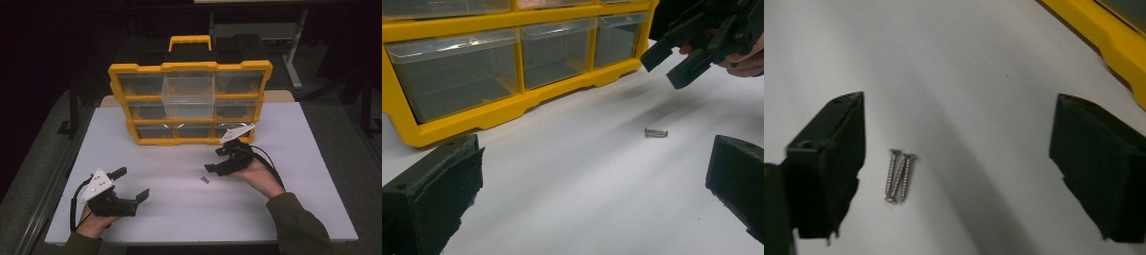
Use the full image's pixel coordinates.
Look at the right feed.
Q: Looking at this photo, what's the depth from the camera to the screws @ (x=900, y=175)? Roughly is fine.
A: approximately 0.16 metres
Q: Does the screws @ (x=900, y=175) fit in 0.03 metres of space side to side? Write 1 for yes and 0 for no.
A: 1
